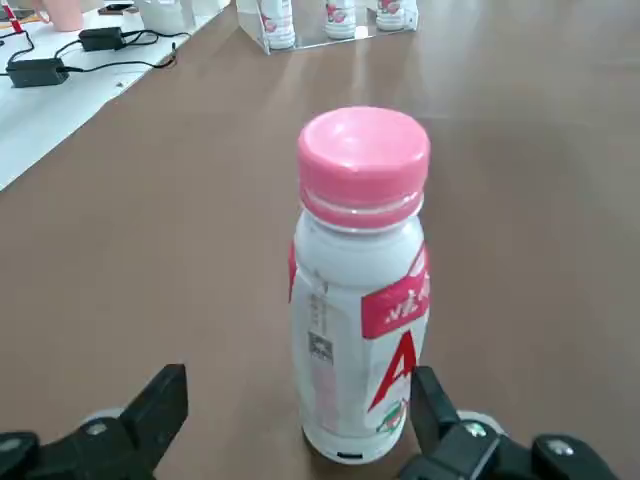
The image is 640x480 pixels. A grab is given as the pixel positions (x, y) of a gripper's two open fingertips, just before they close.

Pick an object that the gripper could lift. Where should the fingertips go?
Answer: [[266, 230], [454, 237]]

